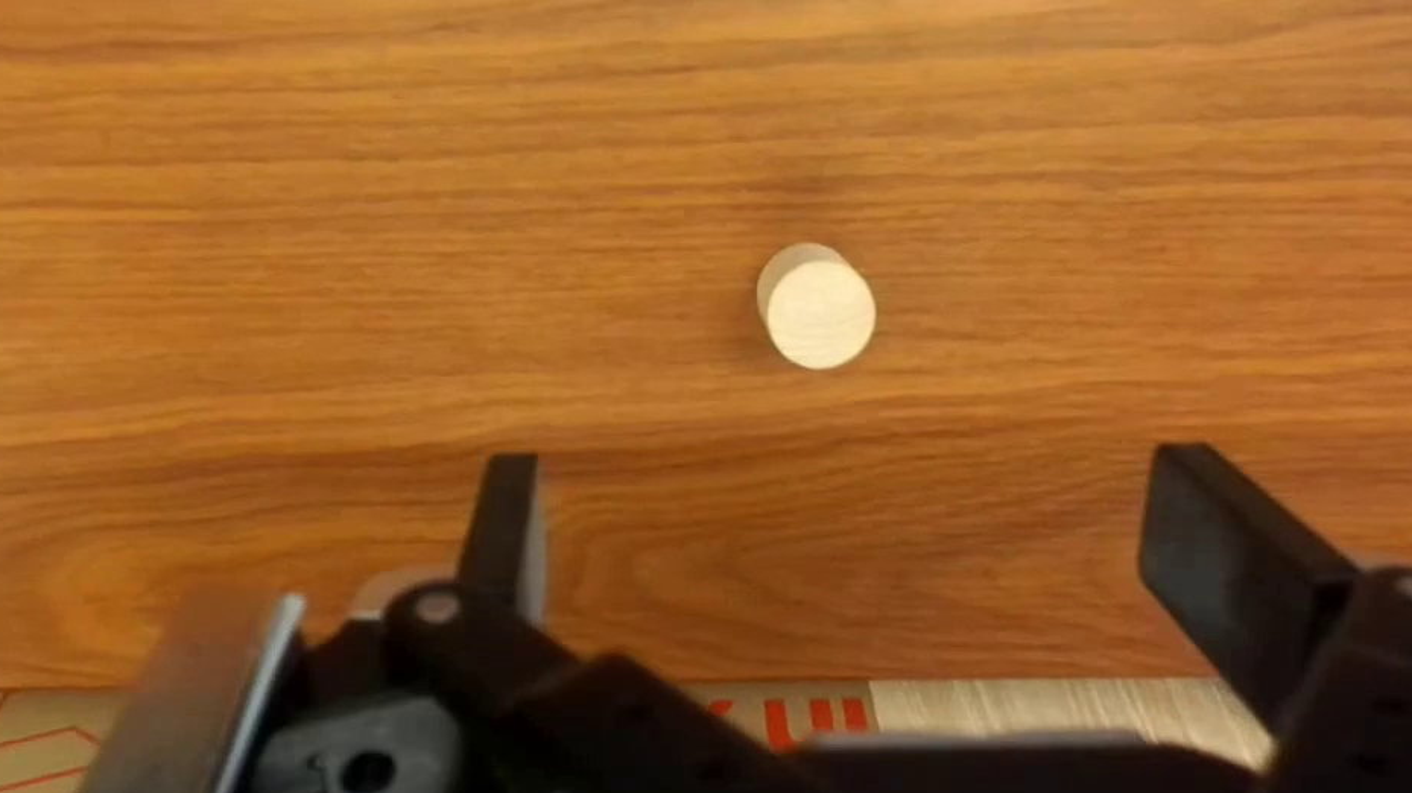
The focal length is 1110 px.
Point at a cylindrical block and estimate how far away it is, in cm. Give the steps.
Location: (821, 315)
Endpoints: (766, 330), (866, 280)
Size in pixels = sqrt((866 - 766)**2 + (330 - 280)**2) = 112 px
Physical size ~ 3.0 cm
Distance = focal length * physical size / size in pixels = 1110 * 3.0 / 112 = 29.7 cm
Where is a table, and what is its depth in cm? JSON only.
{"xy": [219, 275], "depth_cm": 33.8}
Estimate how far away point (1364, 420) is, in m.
0.344
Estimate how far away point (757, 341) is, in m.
0.341
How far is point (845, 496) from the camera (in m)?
0.355
